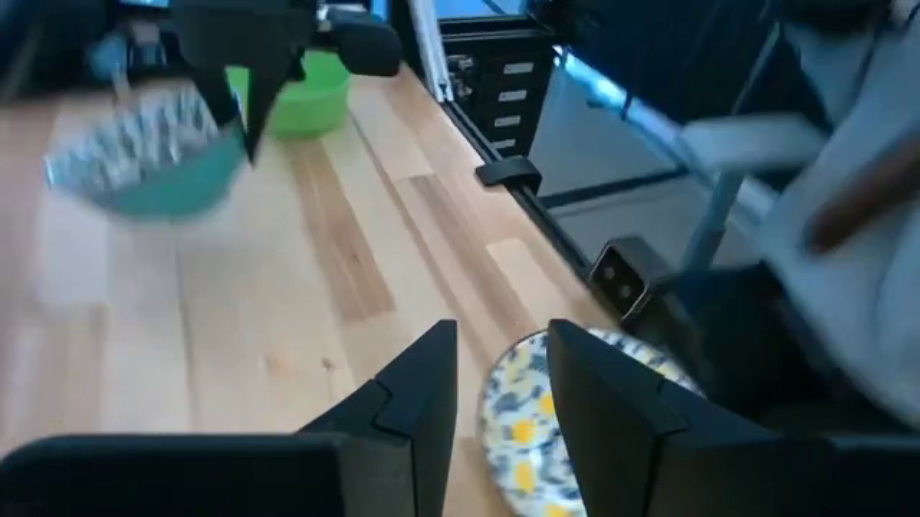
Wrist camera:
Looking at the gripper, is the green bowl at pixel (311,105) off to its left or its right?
left
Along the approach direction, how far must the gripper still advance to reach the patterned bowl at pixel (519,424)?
118 mm
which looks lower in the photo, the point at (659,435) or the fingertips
the point at (659,435)
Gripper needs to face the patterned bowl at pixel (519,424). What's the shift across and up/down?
21 mm right and 119 mm down
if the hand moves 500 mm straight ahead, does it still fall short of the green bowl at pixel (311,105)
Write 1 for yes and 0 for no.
0
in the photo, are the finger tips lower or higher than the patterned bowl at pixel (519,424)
higher
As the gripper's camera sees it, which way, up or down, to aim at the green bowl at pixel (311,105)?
up
